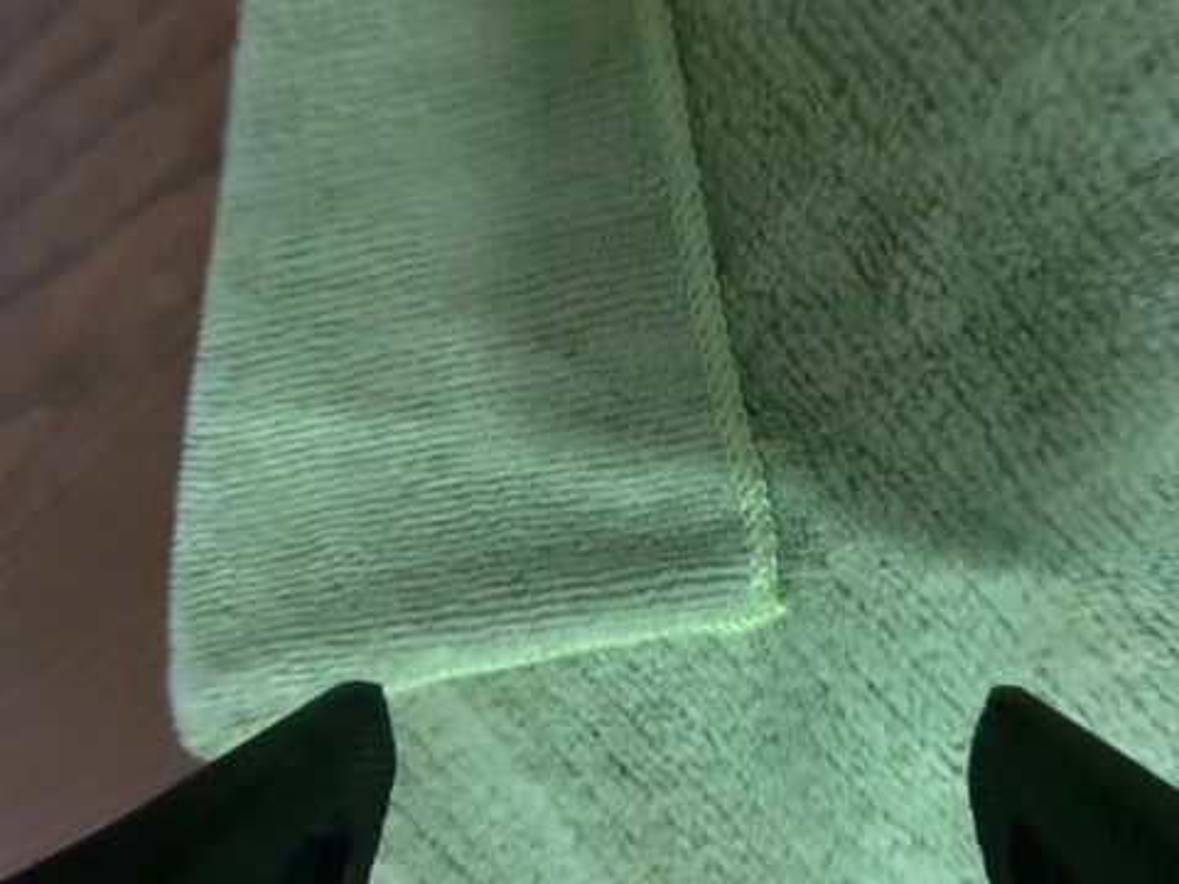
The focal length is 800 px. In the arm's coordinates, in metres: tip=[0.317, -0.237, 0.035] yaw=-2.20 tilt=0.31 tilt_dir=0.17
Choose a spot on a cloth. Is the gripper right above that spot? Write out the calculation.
Cloth: at (475, 499)
Where the gripper would land: (724, 587)
Error right in the image ≈ -0.045 m
Error up in the image ≈ 0.011 m
Image right, in the arm's axes = (cos(yaw), sin(yaw)) = (cos(-2.20), sin(-2.20)) = (-0.589, -0.808)
Image up, in the arm's axes = (-sin(yaw), cos(yaw)) = (0.808, -0.589)
Move = error right × image right + error up × image up = -0.045 × (-0.589, -0.808) + 0.011 × (0.808, -0.589) = (0.035, 0.030) m
Target = tip + move = (0.317, -0.237) + (0.035, 0.030) = (0.352, -0.207) m
Length of the move = √(0.035² + 0.030²) = 0.046 m
Lined up (within 0.02 m)? 0.046 ≥ 0.02, so no
